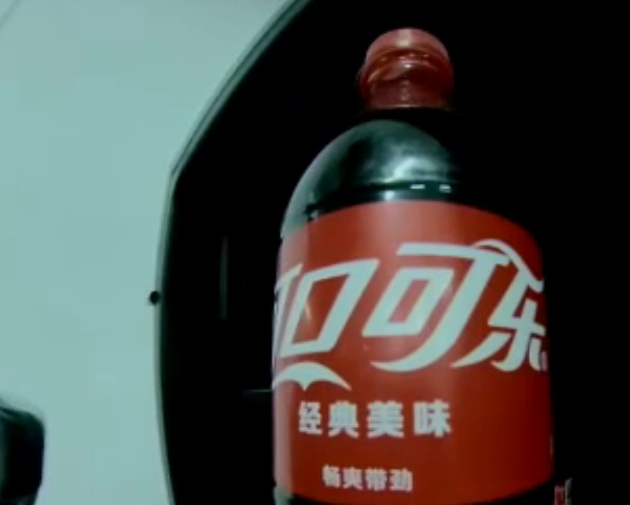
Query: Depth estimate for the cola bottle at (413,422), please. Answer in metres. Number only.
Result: 0.053
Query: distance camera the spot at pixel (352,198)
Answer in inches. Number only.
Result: 3.1
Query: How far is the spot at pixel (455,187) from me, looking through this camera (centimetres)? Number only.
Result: 7.3
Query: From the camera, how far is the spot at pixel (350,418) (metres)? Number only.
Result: 0.059
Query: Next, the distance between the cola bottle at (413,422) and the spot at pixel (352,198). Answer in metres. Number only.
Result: 0.054
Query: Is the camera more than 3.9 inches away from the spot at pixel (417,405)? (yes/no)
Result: No
